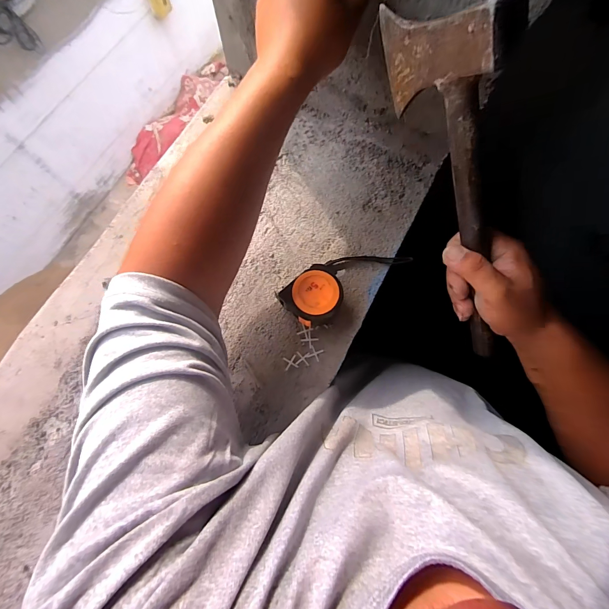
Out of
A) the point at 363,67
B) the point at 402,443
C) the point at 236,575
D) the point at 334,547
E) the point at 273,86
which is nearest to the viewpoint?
the point at 236,575

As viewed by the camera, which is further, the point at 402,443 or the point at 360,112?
the point at 360,112

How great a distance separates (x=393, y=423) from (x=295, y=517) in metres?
0.199

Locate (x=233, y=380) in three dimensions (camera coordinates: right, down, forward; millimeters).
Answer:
(-87, 93, 390)

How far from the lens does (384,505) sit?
0.764ft

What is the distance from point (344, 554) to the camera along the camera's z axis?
19.3cm

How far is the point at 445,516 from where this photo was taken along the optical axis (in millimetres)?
220

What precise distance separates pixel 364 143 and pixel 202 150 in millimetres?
295

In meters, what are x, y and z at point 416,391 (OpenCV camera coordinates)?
(0.152, 0.118, 0.431)

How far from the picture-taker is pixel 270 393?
38.5 cm

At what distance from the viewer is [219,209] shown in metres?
0.282

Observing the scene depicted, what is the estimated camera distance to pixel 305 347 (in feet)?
1.306

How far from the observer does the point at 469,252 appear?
0.323m

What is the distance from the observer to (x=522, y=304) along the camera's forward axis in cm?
31.4

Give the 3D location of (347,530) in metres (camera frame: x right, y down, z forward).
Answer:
(0.028, 0.146, 0.206)

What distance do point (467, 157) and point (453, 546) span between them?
0.299 metres

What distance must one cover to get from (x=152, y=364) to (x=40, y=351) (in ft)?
0.914

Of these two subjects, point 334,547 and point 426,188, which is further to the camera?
point 426,188

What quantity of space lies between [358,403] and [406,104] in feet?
1.101

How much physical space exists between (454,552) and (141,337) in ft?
0.864

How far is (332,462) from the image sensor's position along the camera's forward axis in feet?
0.953

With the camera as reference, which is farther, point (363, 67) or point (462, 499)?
point (363, 67)

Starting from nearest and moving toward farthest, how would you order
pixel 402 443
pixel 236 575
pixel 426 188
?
pixel 236 575, pixel 402 443, pixel 426 188
